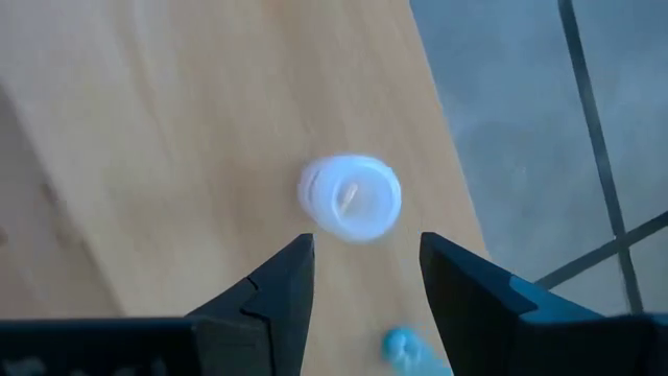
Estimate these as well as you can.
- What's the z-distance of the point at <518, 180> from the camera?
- Somewhere near 141.7 centimetres.
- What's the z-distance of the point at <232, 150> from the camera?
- Somewhere near 16.5 centimetres.
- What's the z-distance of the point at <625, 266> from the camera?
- Somewhere near 163.2 centimetres.
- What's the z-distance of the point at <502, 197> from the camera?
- Somewhere near 140.1 centimetres.
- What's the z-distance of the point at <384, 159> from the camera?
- Somewhere near 18.7 centimetres.
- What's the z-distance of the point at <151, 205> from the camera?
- Somewhere near 15.9 centimetres.
